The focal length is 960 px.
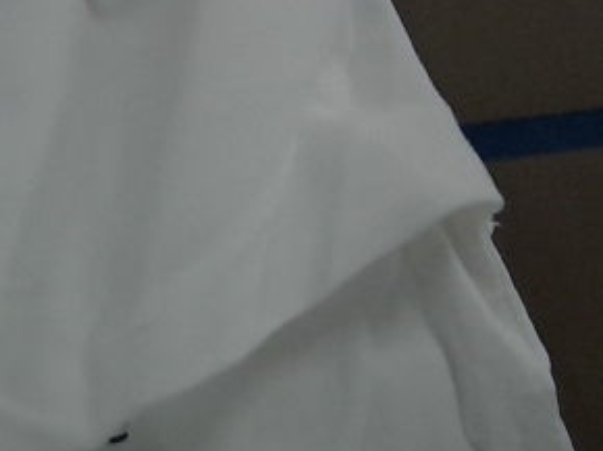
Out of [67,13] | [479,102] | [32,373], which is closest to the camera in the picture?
[32,373]

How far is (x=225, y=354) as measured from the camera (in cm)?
17.0

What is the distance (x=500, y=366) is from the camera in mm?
209

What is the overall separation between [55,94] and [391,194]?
73mm

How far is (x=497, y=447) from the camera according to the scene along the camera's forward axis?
0.209 metres

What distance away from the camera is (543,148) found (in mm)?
237

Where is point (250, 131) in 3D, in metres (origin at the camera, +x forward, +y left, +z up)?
(0.187, 0.010, 0.018)

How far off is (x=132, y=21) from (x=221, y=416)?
83 mm

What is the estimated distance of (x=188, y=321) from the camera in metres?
0.171

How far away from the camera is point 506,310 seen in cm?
21.2

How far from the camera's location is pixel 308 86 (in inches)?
7.76

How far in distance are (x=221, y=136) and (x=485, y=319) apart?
71 mm

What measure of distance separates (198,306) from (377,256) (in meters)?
0.038

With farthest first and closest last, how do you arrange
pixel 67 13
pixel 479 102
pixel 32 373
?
pixel 479 102 → pixel 67 13 → pixel 32 373

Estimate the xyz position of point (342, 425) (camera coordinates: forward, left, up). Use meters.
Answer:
(0.194, -0.008, -0.040)

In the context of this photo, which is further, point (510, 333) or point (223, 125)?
point (510, 333)

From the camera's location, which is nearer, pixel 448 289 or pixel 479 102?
pixel 448 289

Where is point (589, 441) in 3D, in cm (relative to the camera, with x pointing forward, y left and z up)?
(22.0, -6.4, -4.8)

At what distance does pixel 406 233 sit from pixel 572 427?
0.216 ft

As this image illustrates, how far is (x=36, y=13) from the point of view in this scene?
20.1 cm

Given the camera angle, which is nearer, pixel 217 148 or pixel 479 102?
pixel 217 148

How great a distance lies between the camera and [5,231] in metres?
0.185

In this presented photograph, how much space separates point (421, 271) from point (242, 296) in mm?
47
